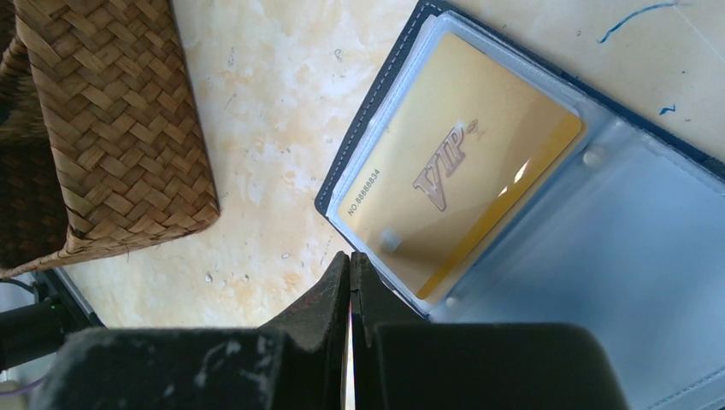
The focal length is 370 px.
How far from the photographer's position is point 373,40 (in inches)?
6.06

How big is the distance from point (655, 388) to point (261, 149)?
19.1cm

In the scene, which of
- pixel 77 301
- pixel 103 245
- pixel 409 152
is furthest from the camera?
pixel 77 301

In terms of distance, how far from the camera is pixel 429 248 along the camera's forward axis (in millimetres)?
141

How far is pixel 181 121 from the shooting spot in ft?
0.733

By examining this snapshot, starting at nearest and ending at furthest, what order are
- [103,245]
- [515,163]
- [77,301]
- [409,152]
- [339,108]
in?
[515,163] < [409,152] < [339,108] < [103,245] < [77,301]

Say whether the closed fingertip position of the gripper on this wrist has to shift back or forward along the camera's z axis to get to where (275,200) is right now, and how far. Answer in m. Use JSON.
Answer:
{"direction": "forward", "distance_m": 0.055}

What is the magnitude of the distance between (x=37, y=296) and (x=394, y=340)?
2.021 feet

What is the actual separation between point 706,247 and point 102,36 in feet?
0.883

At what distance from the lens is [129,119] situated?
20.0 cm

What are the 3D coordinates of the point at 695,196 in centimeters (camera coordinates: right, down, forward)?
(8.4, -0.3, 9.2)

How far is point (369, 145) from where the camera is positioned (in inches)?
5.89

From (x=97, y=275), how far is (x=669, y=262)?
1.527ft

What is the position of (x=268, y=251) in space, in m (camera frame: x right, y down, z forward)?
(-0.054, 0.025, 0.213)

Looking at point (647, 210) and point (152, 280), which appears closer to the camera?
point (647, 210)

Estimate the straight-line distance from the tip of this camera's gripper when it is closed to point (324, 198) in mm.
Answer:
40

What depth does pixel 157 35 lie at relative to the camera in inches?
8.72

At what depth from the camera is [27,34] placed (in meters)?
0.173

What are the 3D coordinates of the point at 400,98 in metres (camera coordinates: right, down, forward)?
(0.014, -0.041, 0.138)

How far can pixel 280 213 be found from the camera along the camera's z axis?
203 mm

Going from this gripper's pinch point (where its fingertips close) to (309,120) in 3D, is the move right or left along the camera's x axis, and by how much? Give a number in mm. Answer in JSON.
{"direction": "left", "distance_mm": 22}

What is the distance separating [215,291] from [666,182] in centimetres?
24.9

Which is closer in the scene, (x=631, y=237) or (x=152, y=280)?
(x=631, y=237)

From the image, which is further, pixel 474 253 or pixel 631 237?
pixel 474 253

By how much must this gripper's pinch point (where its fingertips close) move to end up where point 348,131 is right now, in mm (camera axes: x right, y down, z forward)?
(-2, -53, 11)

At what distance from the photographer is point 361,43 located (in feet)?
0.518
